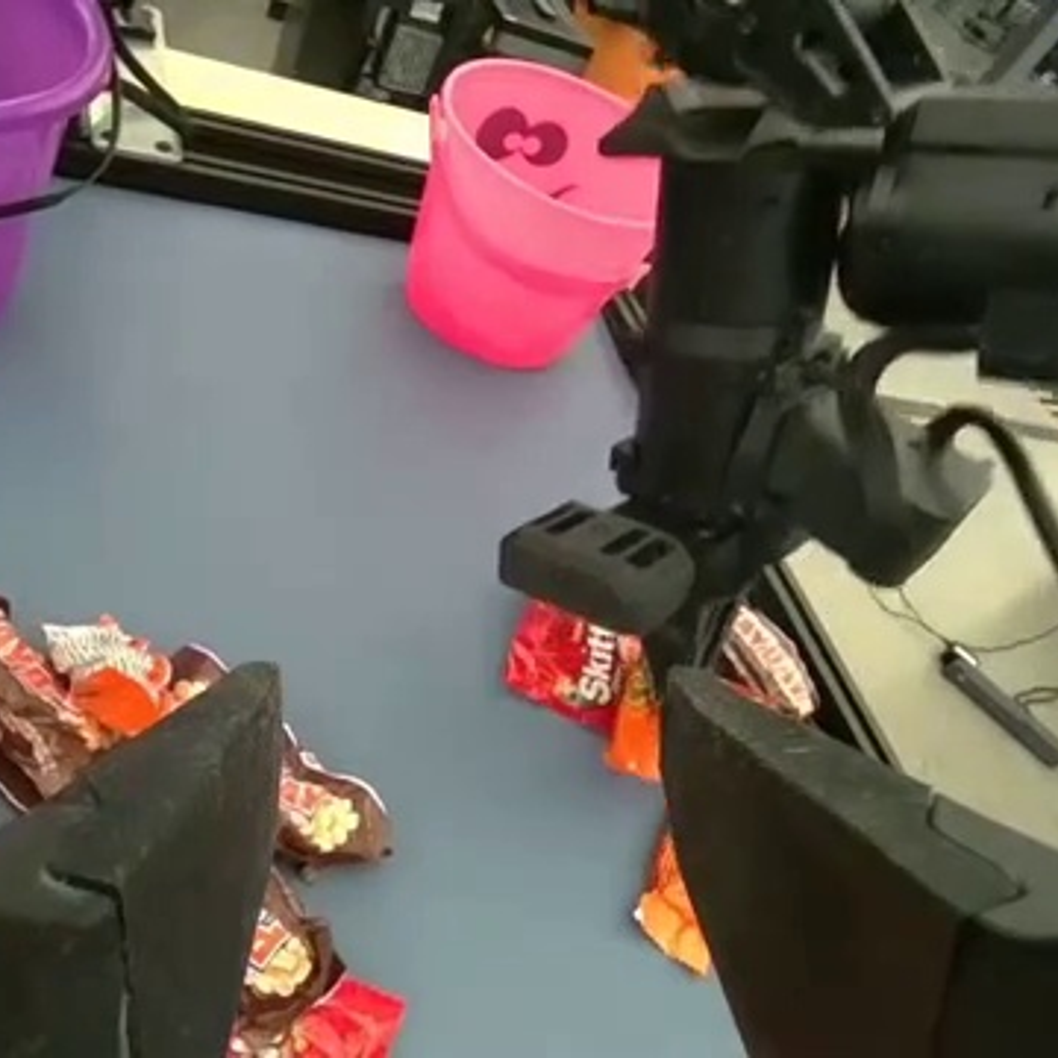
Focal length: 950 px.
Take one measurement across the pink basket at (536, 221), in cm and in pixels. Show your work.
Actual span: about 17.1 cm
Edges: (514, 365), (556, 71)
Span in pixels = sqrt((556 - 514)^2 + (365 - 71)^2) = 297 px
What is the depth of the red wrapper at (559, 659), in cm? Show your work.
Actual span: about 5.2 cm
Edges: (511, 639), (622, 686)
Span in pixels = sqrt((622 - 511)^2 + (686 - 639)^2) = 121 px
Distance from the camera = focal length * actual span / span in pixels = 950 * 5.2 / 121 = 40.8 cm
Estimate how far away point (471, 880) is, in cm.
33.9
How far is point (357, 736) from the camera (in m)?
0.360
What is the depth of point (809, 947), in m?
0.075
